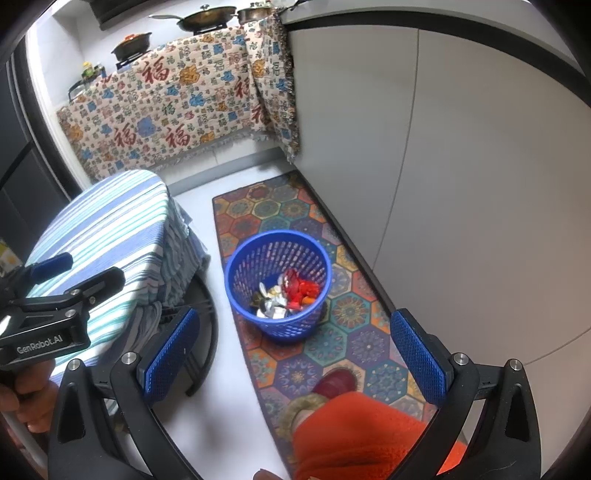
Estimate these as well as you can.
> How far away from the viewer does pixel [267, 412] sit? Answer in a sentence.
Looking through the camera, pixel [267, 412] is about 52.4cm away.
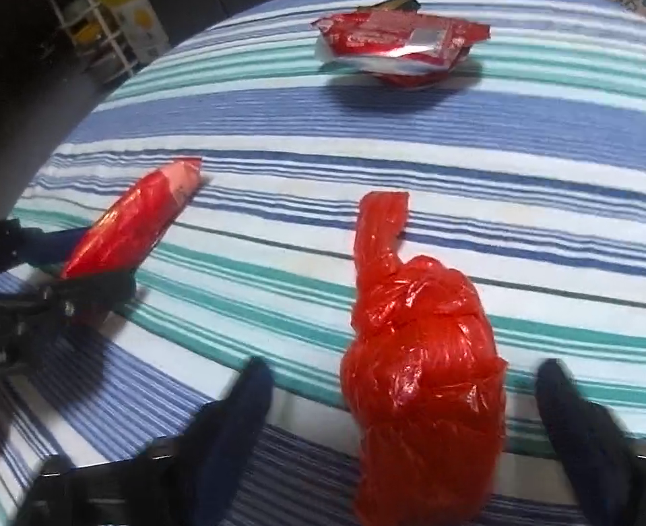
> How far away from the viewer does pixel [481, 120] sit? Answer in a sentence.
Looking through the camera, pixel [481, 120] is about 19.8cm away.
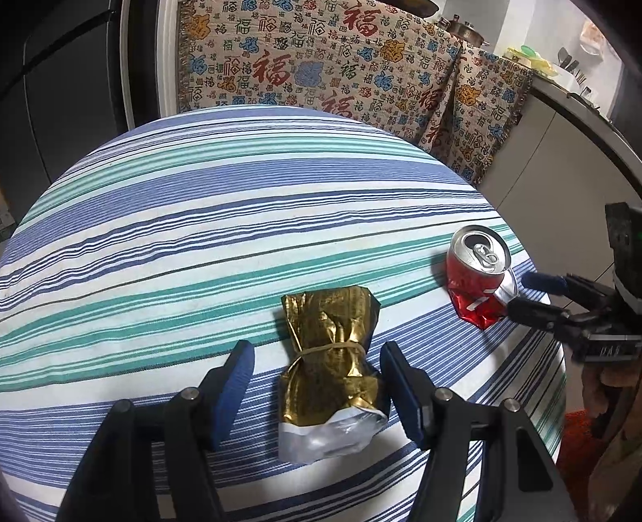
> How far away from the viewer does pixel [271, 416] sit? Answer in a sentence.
Looking through the camera, pixel [271, 416] is about 10.6cm away.
